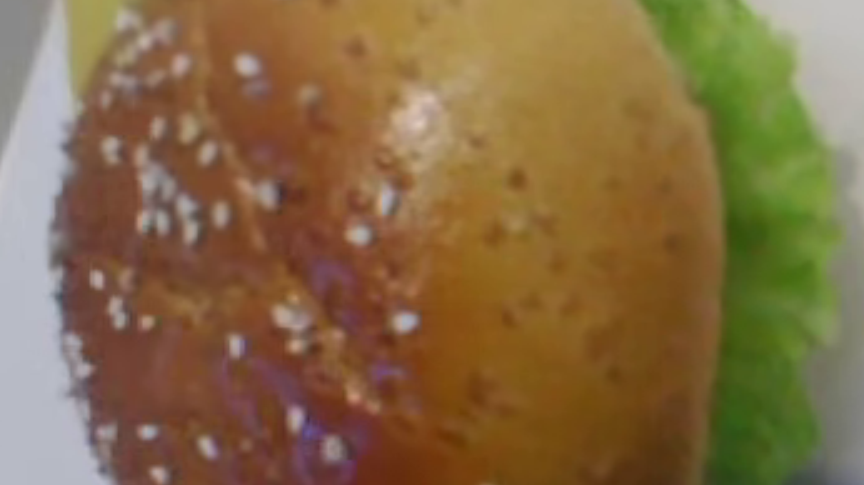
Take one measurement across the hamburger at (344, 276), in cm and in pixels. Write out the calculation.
Actual span ≈ 9.2 cm
Edges: (58, 276), (830, 276)
Apparent span = 830 - 58 = 772 px
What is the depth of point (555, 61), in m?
0.113
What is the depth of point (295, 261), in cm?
11.8
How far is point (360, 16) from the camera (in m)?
0.115
